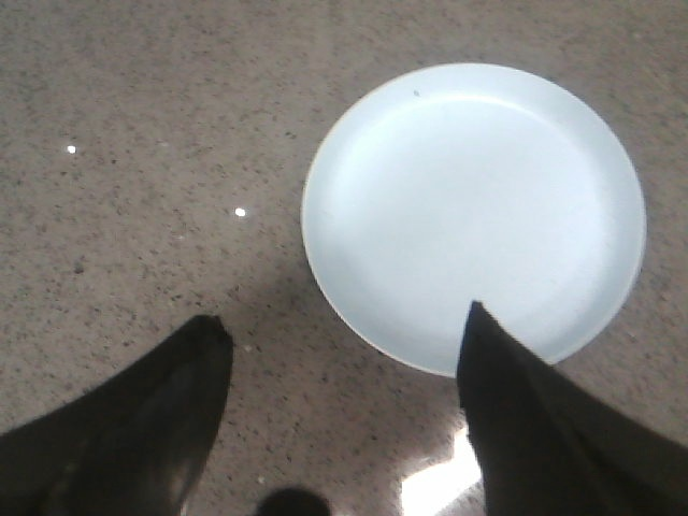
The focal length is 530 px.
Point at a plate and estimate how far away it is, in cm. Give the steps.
Pixel: (469, 182)
Opposite edges: (303, 239), (641, 195)
Size in the image = √((641 - 303)² + (239 - 195)²) = 341 px
Physical size ≈ 18.4 cm
Depth = focal length · physical size / size in the image = 530 · 18.4 / 341 = 28.6 cm
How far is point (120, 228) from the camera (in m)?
0.315
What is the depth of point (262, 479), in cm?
27.2
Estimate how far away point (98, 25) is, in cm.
35.9
